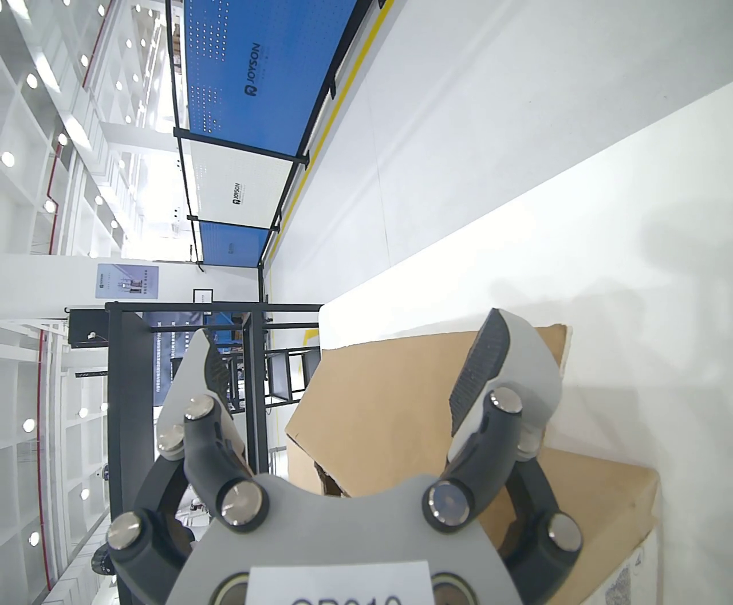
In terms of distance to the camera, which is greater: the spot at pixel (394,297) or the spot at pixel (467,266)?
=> The spot at pixel (394,297).
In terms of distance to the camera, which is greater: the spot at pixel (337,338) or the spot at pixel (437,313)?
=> The spot at pixel (337,338).
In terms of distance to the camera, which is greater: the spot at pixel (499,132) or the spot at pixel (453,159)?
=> The spot at pixel (453,159).
